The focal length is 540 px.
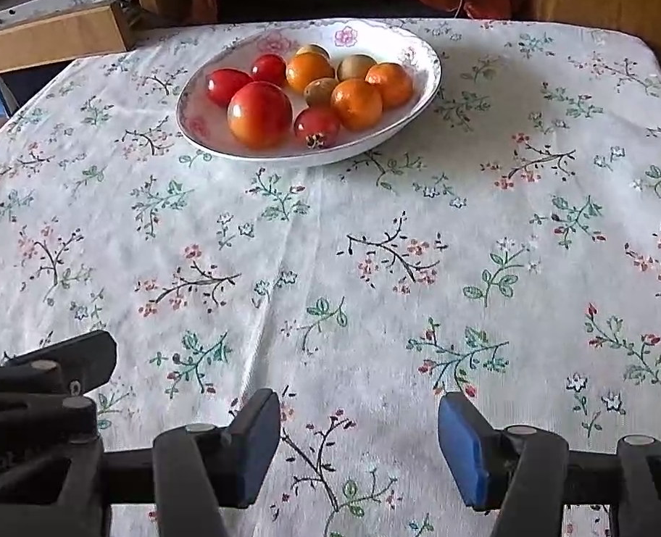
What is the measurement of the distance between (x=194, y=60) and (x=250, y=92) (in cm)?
18.7

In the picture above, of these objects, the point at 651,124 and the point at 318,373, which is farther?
the point at 651,124

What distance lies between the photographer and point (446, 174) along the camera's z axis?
32.7 centimetres

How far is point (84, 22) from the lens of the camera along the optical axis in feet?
1.610

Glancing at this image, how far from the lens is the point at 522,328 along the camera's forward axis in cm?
24.9

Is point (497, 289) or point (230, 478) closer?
point (230, 478)

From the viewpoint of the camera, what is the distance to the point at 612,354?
0.751 feet

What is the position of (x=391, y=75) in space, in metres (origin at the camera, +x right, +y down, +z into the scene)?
(0.040, -0.130, 0.346)

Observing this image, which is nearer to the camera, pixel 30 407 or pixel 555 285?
pixel 30 407

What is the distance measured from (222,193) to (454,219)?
0.493 feet

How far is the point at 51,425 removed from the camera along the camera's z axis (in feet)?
0.343

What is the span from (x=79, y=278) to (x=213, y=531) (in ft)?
0.958

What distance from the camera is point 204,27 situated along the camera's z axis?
1.711 ft

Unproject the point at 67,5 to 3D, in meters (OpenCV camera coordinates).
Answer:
(-0.311, -0.308, 0.526)

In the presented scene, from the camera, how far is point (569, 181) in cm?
30.3

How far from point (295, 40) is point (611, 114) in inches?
10.08

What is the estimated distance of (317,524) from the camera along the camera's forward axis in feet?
0.681

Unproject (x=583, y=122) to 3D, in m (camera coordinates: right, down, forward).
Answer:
(0.173, -0.102, 0.335)

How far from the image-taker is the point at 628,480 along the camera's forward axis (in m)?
0.071

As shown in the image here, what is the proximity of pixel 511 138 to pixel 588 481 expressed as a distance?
0.965 ft

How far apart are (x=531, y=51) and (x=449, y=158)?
158mm

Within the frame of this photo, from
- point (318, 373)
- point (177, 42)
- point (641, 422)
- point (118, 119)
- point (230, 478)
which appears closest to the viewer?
point (230, 478)

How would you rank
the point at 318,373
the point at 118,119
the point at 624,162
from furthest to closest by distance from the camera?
the point at 118,119 > the point at 624,162 > the point at 318,373
